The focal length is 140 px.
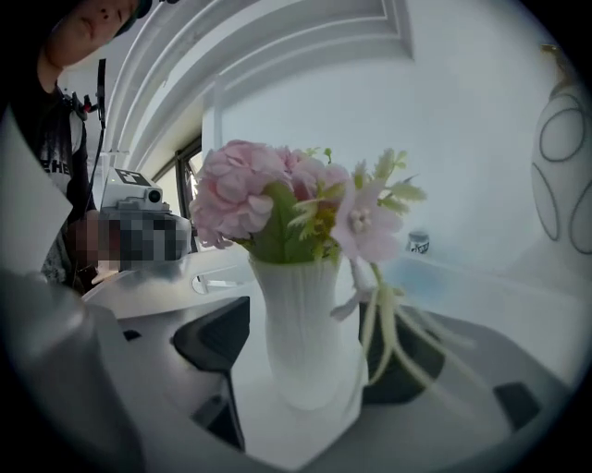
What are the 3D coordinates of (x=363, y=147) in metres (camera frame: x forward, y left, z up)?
(0.393, -0.212, 0.282)

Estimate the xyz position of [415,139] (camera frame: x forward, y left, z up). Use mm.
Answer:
(319, -378, 304)

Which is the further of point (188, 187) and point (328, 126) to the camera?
point (188, 187)

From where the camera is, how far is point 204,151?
1.964ft

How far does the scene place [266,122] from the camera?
0.486 metres

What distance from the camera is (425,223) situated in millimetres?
364

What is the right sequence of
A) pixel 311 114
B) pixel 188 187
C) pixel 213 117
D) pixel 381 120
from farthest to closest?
pixel 188 187 → pixel 213 117 → pixel 311 114 → pixel 381 120

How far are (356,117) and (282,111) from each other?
287 mm

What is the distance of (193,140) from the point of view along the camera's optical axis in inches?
39.12

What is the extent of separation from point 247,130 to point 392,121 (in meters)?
0.579

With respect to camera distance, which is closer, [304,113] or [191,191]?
[304,113]

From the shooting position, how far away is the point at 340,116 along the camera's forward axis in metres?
0.388

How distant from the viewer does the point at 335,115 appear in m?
0.393

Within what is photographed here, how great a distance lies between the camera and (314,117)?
419 mm

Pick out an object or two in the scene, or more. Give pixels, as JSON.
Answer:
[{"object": "white vase", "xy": [301, 333]}]

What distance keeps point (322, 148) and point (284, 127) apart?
18.1 cm

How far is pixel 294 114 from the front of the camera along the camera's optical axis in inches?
17.29

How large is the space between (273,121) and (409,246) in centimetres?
69.0
